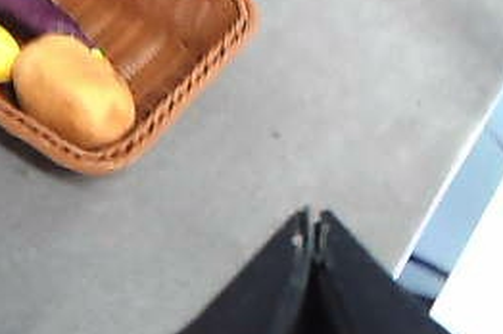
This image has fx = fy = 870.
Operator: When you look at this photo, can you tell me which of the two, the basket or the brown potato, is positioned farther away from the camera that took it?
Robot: the basket
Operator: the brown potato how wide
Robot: roughly 61 millimeters
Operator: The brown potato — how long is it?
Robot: roughly 88 millimeters
